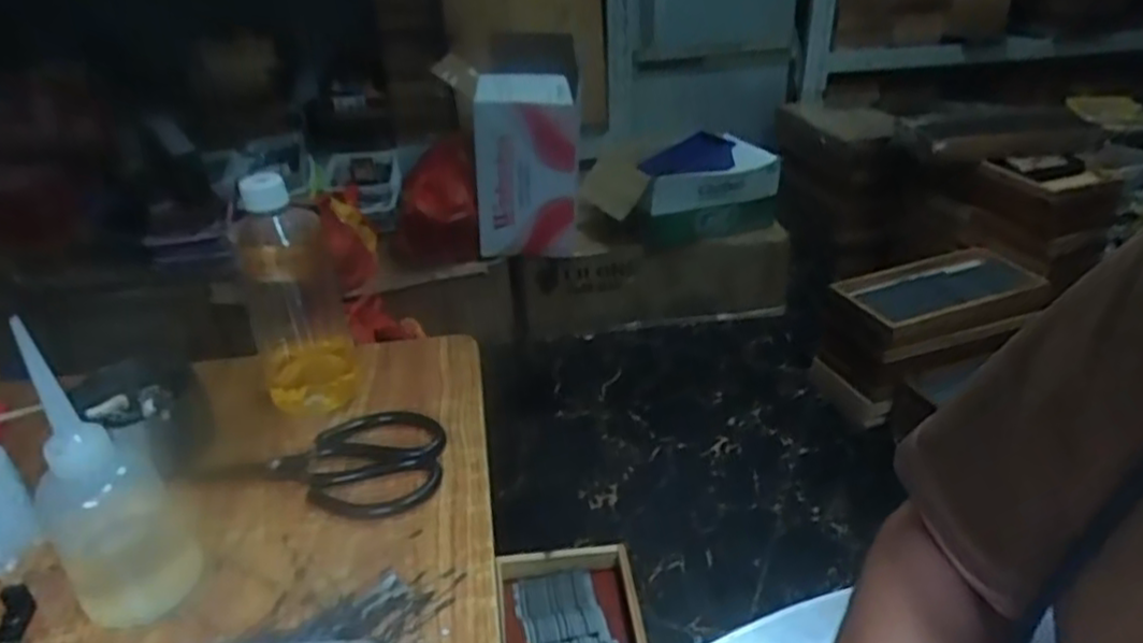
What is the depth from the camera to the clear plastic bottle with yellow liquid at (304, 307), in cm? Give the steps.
Edges: (261, 170), (322, 412)
True size parallel to the image plane ≈ 18.8 cm
Size in the image = √((322 - 261)² + (412 - 170)²) = 250 px
Focal length ≈ 750 px
Depth = focal length × true size / size in the image = 750 × 18.8 / 250 = 56.4 cm
